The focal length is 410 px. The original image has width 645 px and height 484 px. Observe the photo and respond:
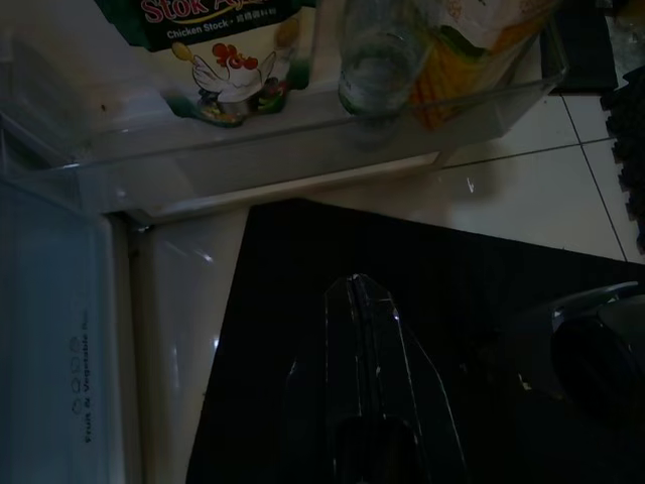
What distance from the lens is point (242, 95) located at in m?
0.33

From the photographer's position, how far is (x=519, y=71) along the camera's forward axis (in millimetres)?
314

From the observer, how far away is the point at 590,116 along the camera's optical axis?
72.7cm

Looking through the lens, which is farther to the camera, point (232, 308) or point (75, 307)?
point (232, 308)

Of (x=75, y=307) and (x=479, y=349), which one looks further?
(x=479, y=349)

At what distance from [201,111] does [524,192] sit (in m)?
0.57

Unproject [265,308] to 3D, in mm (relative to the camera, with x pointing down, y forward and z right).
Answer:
(103, 640, -91)

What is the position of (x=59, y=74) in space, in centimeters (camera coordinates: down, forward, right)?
(-13.5, 31.9, -21.0)

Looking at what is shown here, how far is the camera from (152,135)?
36.7cm

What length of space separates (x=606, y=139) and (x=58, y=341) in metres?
0.91

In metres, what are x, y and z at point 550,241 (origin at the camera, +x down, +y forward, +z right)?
(-0.003, 0.675, 0.383)

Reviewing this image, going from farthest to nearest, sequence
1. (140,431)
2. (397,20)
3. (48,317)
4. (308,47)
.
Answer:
1. (140,431)
2. (48,317)
3. (308,47)
4. (397,20)

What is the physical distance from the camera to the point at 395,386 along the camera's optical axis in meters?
0.07

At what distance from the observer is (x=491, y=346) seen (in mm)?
629

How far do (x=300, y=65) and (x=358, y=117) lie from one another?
0.08m

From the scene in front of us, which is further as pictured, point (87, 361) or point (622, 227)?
point (622, 227)

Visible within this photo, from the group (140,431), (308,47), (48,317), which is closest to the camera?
(308,47)

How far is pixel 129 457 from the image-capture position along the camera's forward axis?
21.06 inches

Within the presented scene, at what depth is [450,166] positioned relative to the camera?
2.303ft

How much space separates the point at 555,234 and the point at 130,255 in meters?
0.71

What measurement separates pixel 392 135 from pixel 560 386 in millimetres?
268

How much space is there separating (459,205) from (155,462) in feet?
2.03

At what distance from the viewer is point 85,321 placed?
515 millimetres
